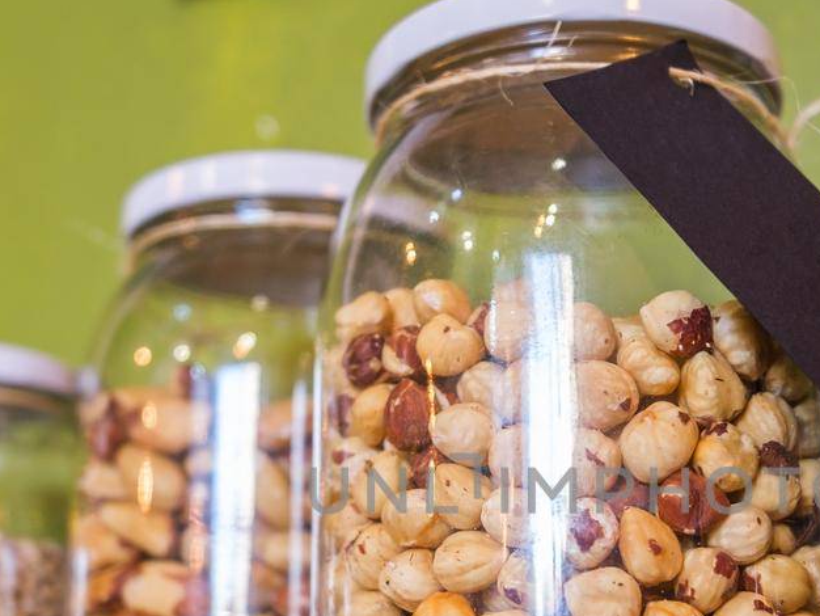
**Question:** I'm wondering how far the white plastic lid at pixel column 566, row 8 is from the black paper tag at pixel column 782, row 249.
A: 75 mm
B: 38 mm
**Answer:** A

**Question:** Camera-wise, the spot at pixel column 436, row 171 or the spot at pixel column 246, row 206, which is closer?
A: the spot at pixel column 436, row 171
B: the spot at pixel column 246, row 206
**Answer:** A

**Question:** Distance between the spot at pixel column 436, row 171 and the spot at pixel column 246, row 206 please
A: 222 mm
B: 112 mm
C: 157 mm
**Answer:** B

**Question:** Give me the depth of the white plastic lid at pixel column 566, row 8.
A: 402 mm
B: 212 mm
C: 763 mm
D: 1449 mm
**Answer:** A

